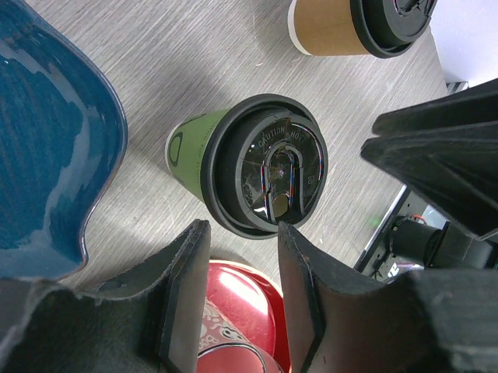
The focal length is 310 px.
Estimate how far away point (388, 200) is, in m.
0.477
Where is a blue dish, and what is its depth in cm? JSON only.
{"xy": [64, 130], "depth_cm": 20.2}
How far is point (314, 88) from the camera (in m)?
0.343
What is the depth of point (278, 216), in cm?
18.6
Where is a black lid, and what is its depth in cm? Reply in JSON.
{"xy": [387, 25], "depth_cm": 22.8}
